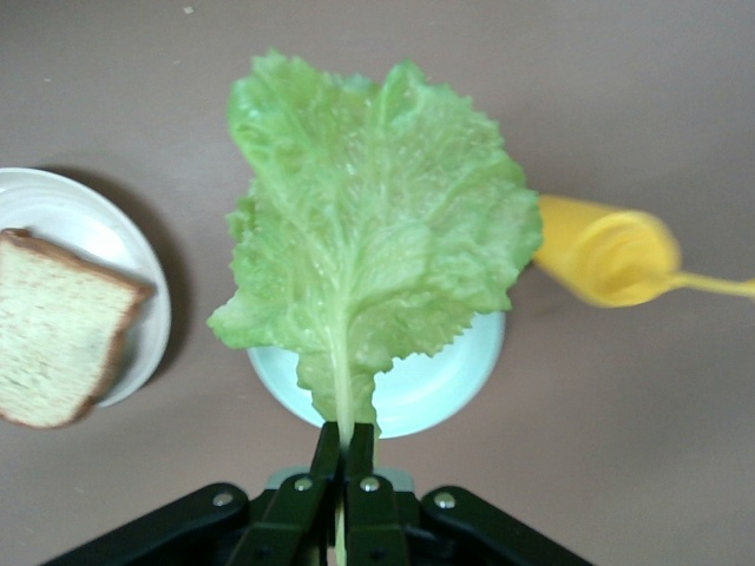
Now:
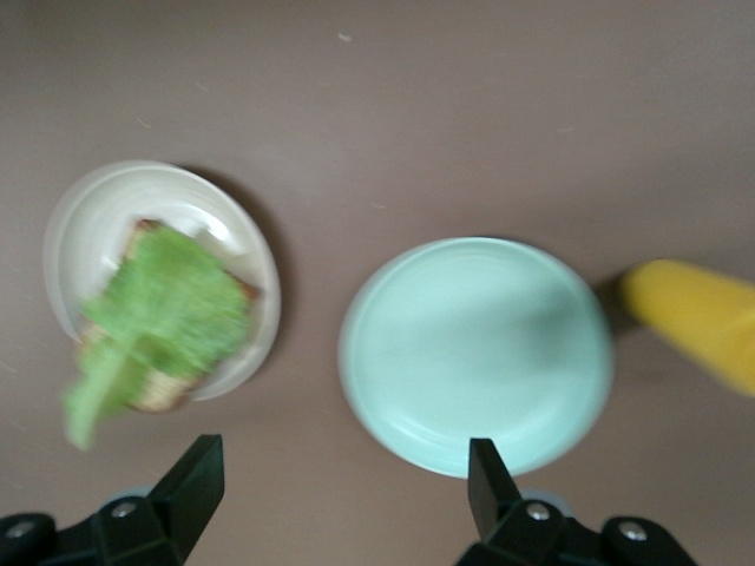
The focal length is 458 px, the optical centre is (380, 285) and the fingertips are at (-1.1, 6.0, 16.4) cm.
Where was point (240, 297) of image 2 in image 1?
[127, 295]
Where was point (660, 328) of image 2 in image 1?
[540, 260]
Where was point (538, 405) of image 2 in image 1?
[442, 368]
